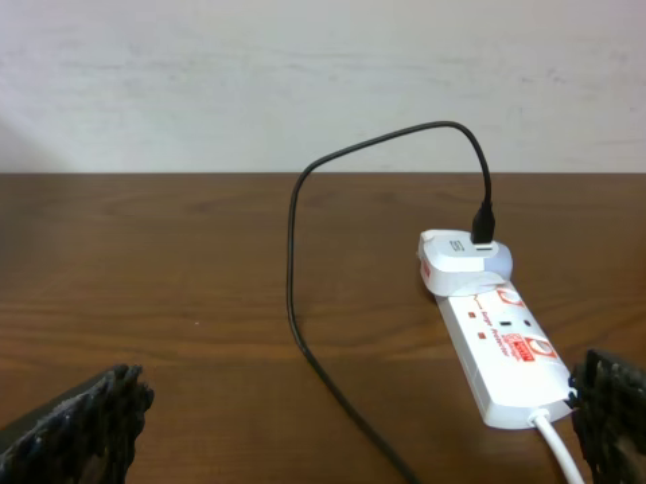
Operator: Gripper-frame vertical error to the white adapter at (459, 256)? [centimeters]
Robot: Down by 8.1 centimeters.
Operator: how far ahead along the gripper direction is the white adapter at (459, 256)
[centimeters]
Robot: Roughly 23.1 centimeters.
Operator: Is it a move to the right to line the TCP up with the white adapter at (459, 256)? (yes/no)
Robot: yes
